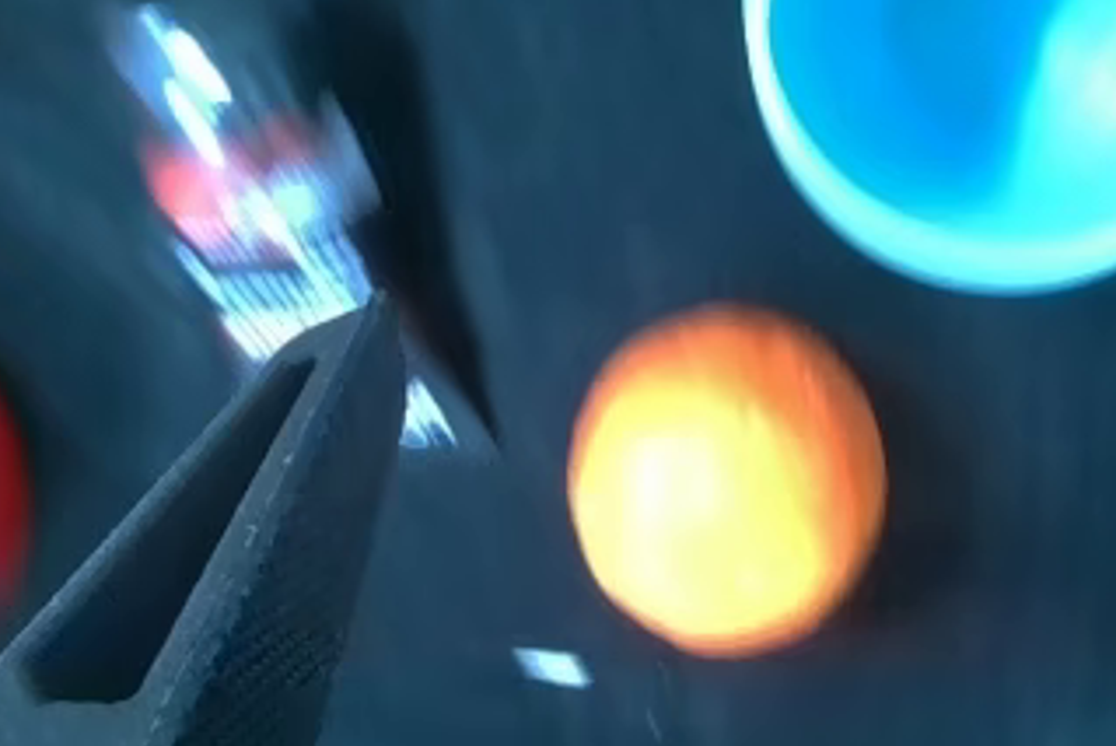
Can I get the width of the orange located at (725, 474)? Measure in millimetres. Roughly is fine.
68mm
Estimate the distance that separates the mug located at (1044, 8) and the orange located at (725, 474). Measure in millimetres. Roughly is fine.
122mm
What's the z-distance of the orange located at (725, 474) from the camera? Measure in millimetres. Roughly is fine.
232mm
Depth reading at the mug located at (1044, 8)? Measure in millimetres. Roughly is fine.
246mm
